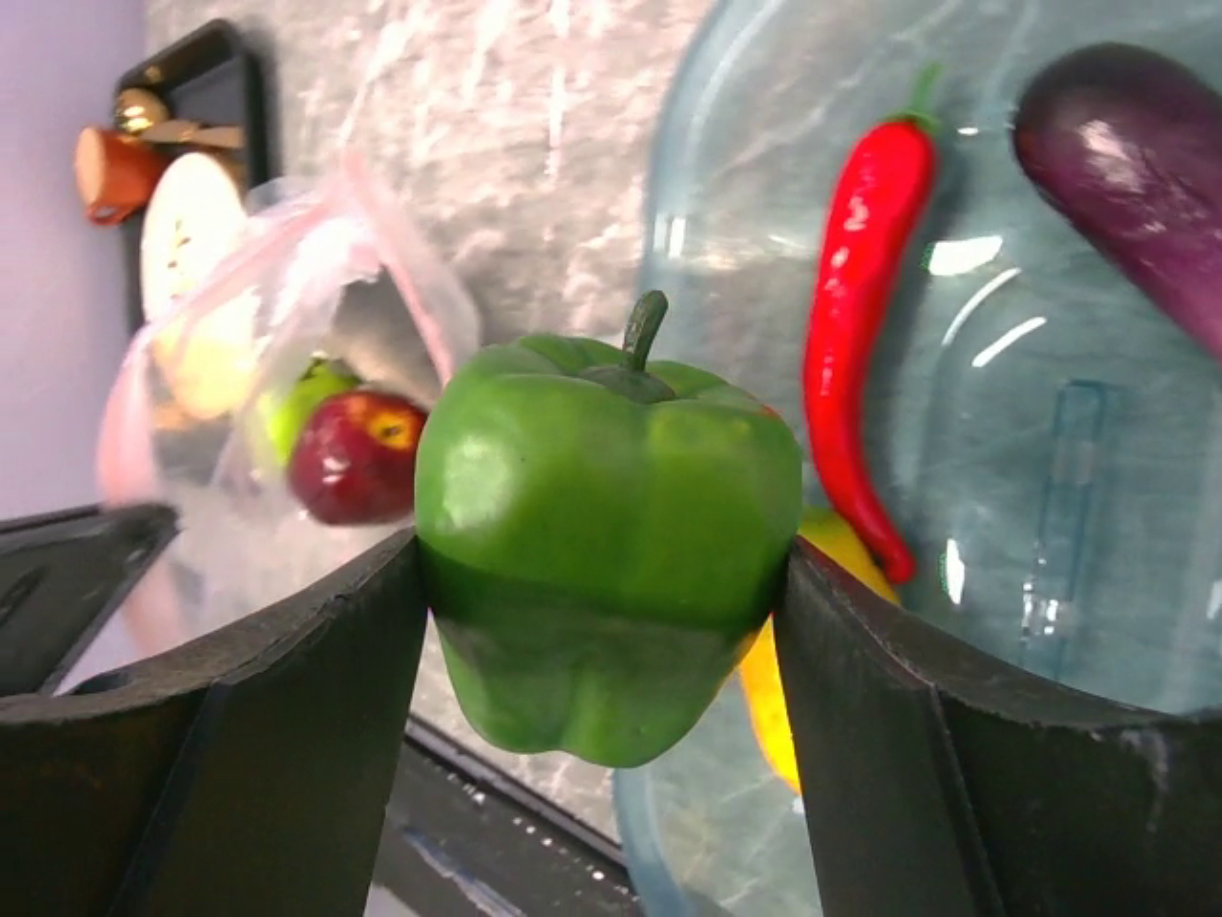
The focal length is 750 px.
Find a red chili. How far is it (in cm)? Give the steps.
Position in the image: (860, 325)
Opposite edges: (854, 529), (876, 127)
Span in pixels = sqrt((876 - 854)^2 + (529 - 127)^2) = 403 px
Real span: about 14.0 cm
Depth = focal length * real span / span in pixels = 750 * 14.0 / 403 = 26.1 cm
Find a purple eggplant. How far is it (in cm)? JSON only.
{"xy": [1127, 161], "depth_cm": 19.6}
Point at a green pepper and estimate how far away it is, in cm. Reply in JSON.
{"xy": [608, 476], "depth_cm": 11.9}
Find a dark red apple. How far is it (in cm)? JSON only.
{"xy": [358, 455], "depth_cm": 38.5}
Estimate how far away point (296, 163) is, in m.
0.519
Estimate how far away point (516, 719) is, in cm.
14.9
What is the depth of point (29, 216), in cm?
63.4
